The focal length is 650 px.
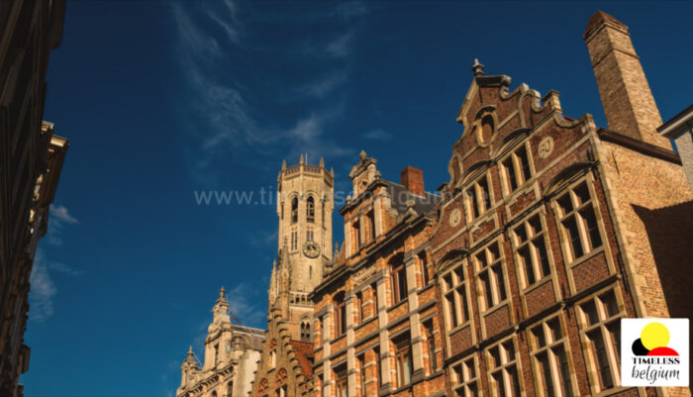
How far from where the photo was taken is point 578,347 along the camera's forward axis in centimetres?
1722

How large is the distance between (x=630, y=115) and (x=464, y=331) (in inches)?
350

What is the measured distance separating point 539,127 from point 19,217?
17145 mm

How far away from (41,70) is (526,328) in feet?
52.6

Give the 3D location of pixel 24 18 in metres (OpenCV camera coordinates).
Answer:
(-7.29, -4.08, 14.59)

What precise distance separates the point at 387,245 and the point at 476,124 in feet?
21.5

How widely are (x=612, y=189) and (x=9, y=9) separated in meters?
15.0

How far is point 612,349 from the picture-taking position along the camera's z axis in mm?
16281

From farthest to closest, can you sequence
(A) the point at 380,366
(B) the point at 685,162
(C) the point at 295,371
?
(C) the point at 295,371, (A) the point at 380,366, (B) the point at 685,162

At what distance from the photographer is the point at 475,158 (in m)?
23.4

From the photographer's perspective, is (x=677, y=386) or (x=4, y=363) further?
(x=4, y=363)

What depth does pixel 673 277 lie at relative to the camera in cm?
1702

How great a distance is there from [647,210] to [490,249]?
5250 millimetres

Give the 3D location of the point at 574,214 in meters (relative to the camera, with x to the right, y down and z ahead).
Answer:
(6.51, 0.45, 18.41)

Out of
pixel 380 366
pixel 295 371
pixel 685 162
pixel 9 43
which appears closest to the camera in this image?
pixel 9 43

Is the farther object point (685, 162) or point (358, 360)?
point (358, 360)

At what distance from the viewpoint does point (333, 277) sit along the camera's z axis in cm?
3012

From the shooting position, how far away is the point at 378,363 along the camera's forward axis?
25828 mm

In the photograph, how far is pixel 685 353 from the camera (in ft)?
50.9

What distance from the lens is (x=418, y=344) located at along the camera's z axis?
23609 millimetres

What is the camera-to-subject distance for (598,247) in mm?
17453

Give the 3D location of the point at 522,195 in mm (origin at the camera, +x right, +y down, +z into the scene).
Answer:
(5601, -95, 20562)

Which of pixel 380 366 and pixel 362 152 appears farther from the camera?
pixel 362 152
